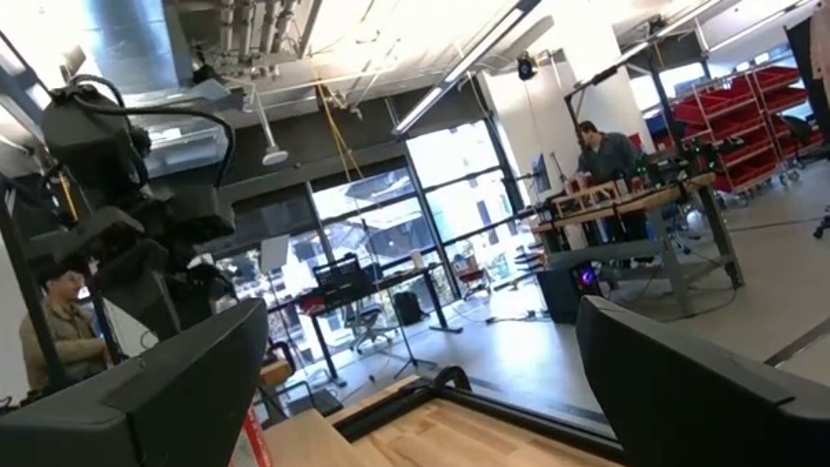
Looking at the gripper, is the red can @ <249, 466> off to its left or its right?
=> left
As seen by the hand camera, should the hand move up or down to line up on the red can @ <249, 466>?
=> down
How far forward of the tool tip is the red can @ <249, 466>, along the tool axis?
=> 20.4 cm
